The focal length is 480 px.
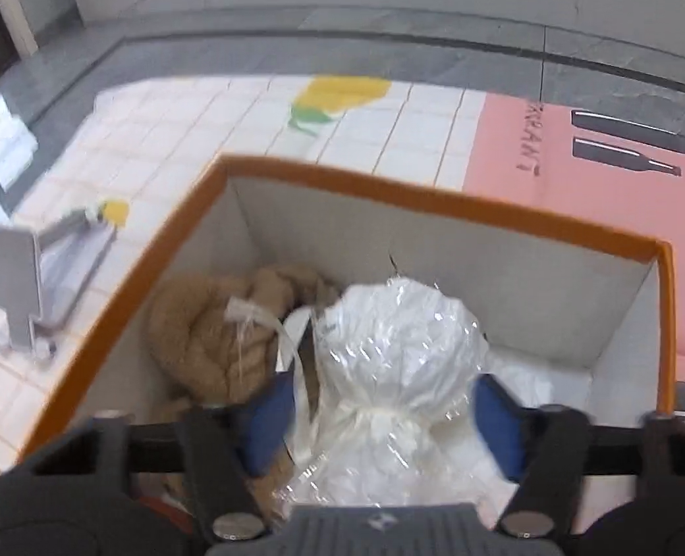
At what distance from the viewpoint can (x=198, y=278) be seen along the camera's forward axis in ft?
0.750

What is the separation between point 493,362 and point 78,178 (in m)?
0.415

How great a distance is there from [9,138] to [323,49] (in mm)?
1134

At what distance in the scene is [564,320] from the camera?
23.4 centimetres

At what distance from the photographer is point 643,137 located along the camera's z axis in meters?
0.369

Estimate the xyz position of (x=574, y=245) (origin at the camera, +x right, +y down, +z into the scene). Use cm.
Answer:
(9.9, -1.4, 19.5)

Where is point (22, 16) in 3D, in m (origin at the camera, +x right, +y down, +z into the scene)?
(-1.558, -1.214, 1.729)

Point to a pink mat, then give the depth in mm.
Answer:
[643, 217], 320 mm

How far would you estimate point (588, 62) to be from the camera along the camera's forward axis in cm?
119.1

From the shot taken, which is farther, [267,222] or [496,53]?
[496,53]

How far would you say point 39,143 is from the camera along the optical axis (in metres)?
1.325

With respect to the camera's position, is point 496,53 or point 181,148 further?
point 496,53

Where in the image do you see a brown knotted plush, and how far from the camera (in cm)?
(209, 329), 22.3 cm

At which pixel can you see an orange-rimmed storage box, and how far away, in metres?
(446, 201), 0.208 metres

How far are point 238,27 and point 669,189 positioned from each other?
5.194 feet

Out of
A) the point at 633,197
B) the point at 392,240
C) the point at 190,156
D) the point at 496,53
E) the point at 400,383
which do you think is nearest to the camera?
the point at 400,383

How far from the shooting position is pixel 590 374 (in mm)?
253

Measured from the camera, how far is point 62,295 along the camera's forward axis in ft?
1.094

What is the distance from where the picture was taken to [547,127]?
15.21 inches

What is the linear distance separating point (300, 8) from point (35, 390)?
1.634 m
